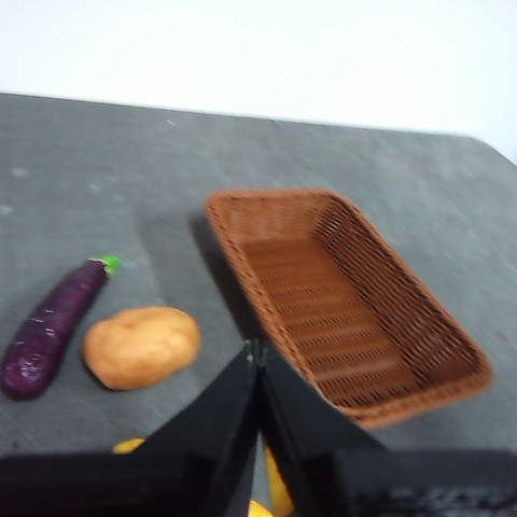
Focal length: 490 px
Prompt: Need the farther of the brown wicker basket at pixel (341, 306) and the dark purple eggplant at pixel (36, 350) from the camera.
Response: brown wicker basket

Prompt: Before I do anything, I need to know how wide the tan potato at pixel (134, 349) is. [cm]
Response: 6.0

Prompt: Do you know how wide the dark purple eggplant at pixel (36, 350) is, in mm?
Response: 33

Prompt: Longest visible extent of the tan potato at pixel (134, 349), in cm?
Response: 8.9

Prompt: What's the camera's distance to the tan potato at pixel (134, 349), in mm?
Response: 359

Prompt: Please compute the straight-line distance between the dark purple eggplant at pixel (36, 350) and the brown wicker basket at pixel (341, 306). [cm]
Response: 30.8

